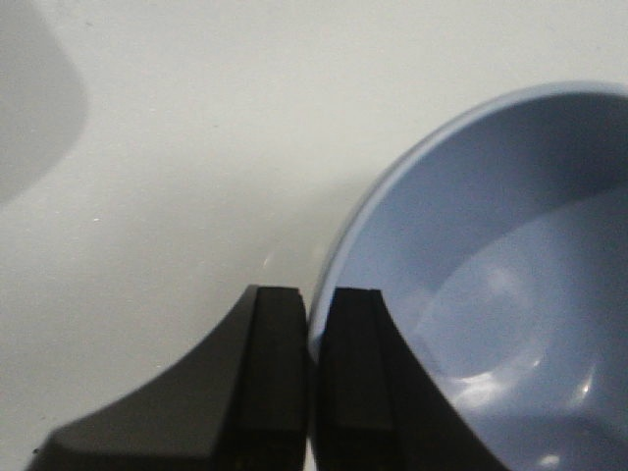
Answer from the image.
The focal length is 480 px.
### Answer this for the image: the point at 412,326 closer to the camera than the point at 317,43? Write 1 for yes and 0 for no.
1

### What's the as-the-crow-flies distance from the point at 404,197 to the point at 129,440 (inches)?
4.3 in

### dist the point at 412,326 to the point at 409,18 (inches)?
9.4 in

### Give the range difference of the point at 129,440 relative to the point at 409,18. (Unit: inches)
-10.5 in

